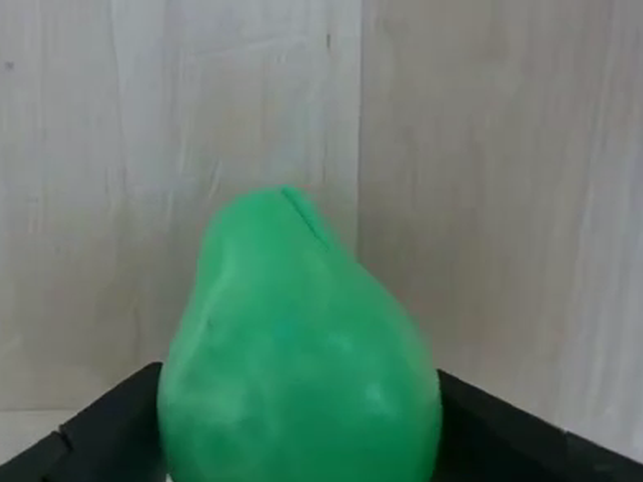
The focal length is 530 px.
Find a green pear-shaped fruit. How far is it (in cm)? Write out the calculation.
Position in the image: (301, 408)
Opposite edges: (174, 481), (388, 296)
Size in pixels = sqrt((388 - 174)^2 + (481 - 296)^2) = 283 px
Physical size: about 4.4 cm
Depth = focal length * physical size / size in pixels = 530 * 4.4 / 283 = 8.2 cm
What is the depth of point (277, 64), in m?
0.101
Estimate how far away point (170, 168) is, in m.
0.106
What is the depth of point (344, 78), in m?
0.101
